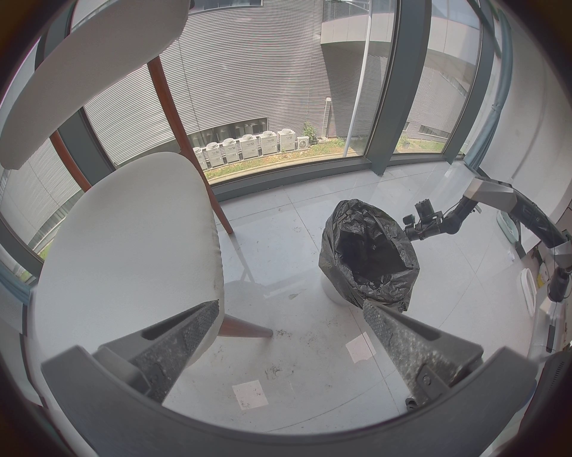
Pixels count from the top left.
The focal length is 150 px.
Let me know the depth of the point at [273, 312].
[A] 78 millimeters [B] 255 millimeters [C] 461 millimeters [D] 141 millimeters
C
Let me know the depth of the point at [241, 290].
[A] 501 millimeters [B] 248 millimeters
A
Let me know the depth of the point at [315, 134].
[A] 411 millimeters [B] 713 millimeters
B
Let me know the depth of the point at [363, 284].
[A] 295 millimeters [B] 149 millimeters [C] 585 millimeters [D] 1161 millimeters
A
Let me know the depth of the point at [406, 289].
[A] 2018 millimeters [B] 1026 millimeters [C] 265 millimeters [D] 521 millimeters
C
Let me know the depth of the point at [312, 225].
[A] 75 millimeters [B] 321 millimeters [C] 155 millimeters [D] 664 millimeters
D
